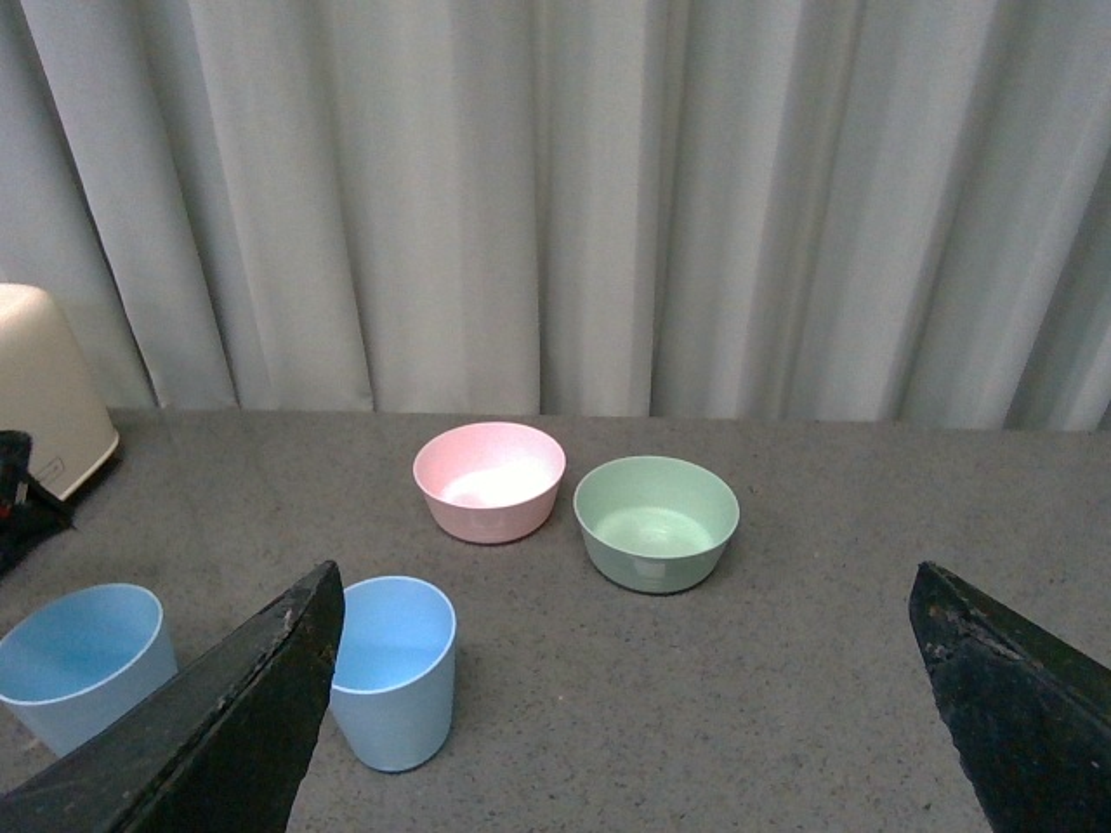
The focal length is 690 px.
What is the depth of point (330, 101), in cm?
57.2
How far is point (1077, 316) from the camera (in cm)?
66.5
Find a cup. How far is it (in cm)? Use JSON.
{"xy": [394, 660], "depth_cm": 40.6}
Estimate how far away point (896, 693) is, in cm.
41.5
